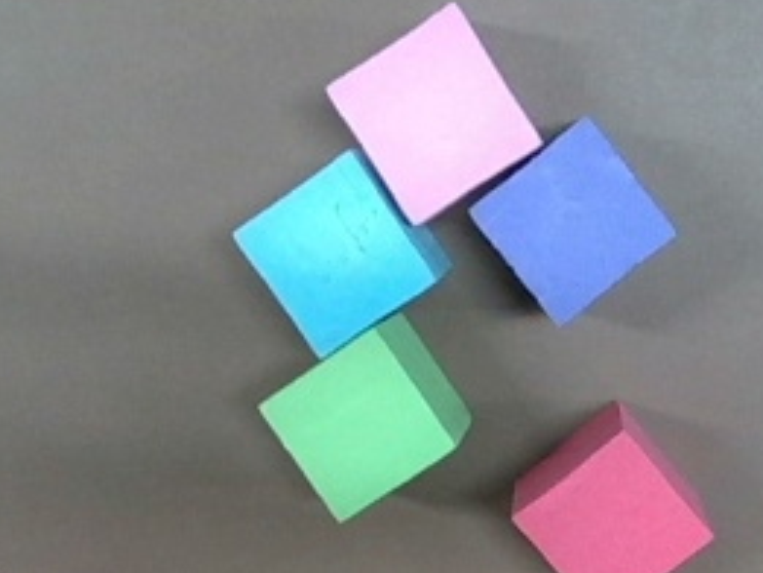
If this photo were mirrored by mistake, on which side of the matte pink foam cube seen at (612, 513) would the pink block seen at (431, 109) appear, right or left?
right
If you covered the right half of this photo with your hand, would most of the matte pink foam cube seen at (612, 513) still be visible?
no
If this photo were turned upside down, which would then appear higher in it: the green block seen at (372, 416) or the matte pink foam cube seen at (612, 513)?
the matte pink foam cube
